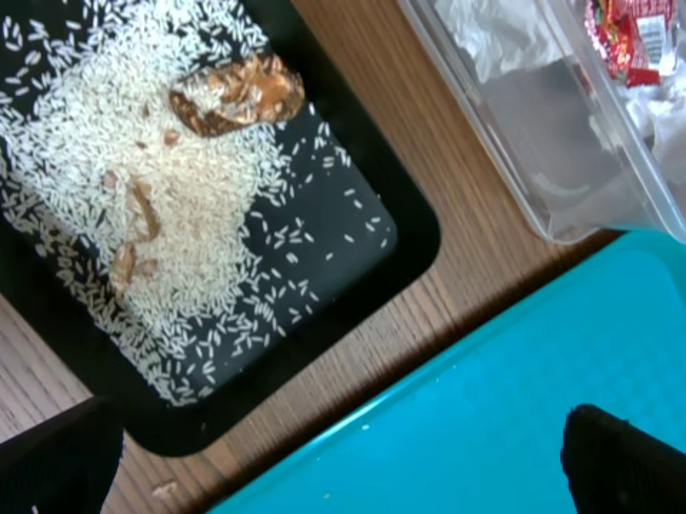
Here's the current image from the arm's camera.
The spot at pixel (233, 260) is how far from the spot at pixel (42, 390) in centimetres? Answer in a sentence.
Going straight from the spot at pixel (42, 390) to the spot at pixel (233, 260) covers 12.4 cm.

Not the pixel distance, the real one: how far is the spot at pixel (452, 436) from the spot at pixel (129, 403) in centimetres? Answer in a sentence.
The estimated distance from the spot at pixel (129, 403) to the spot at pixel (452, 436) is 19.2 cm.

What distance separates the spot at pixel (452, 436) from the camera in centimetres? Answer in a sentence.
Measured from the camera, the spot at pixel (452, 436) is 29.4 cm away.

